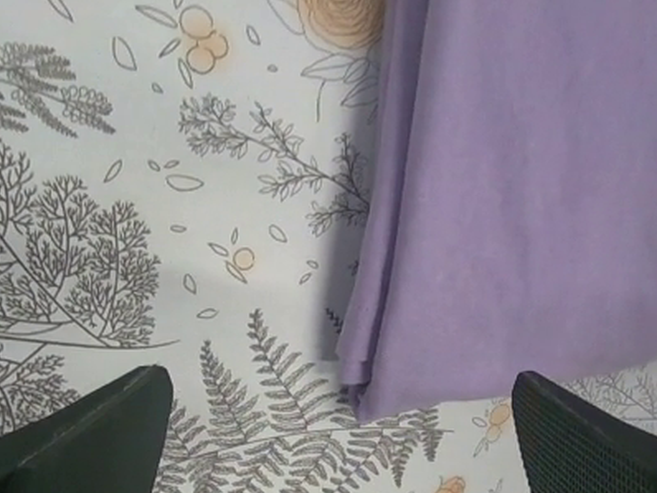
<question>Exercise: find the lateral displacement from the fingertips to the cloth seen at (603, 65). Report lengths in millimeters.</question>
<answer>right 98 millimeters</answer>
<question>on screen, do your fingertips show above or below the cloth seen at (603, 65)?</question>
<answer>below</answer>
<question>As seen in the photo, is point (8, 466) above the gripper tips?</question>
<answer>no</answer>
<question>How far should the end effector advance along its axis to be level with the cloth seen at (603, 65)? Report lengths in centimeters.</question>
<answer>14.2 centimeters</answer>
